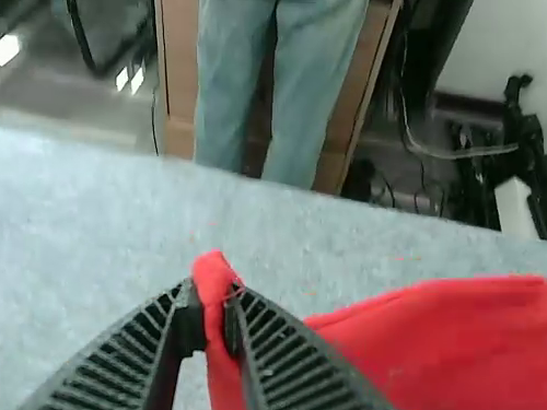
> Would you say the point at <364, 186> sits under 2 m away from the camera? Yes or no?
yes
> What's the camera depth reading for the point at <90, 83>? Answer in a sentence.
The camera sees the point at <90, 83> at a depth of 1.84 m.
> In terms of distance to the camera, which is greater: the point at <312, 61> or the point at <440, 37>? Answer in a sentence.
Of the pair the point at <312, 61> and the point at <440, 37>, the one farther out is the point at <440, 37>.
